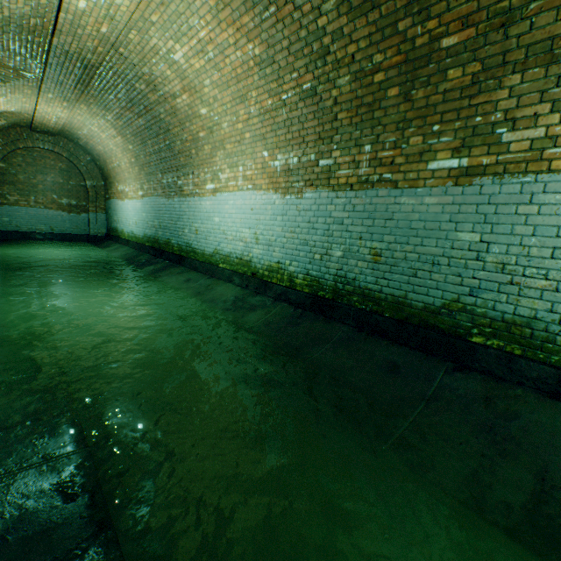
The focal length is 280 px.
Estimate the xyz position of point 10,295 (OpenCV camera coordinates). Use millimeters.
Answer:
(-4583, 261, 4770)

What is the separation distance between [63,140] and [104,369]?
1403 centimetres

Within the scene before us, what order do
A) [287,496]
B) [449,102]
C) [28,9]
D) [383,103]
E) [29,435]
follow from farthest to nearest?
[28,9] → [383,103] → [449,102] → [29,435] → [287,496]

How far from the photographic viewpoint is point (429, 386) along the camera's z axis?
2.75m

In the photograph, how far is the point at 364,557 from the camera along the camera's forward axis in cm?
149

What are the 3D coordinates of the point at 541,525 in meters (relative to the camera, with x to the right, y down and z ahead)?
(1.50, 1.41, 1.61)

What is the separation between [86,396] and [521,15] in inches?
197

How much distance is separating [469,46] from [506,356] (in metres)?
2.92

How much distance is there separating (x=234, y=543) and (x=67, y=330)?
3781mm

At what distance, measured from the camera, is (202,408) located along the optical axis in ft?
8.43

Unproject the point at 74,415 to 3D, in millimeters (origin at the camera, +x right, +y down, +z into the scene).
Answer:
(-1572, 1035, 2145)

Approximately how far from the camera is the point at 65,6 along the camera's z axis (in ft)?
14.2

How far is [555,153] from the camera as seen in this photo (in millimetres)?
2373

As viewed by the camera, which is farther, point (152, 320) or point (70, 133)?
point (70, 133)

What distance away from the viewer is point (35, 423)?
6.59 feet

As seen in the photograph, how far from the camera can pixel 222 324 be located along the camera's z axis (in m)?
4.35

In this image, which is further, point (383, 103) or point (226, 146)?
point (226, 146)

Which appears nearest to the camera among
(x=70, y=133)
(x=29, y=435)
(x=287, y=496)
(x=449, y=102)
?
(x=287, y=496)

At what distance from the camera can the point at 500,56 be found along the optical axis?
8.21ft

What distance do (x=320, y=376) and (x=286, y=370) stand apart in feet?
1.25

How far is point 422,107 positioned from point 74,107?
397 inches

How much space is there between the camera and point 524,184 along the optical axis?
99.9 inches

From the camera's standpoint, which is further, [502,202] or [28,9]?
[28,9]
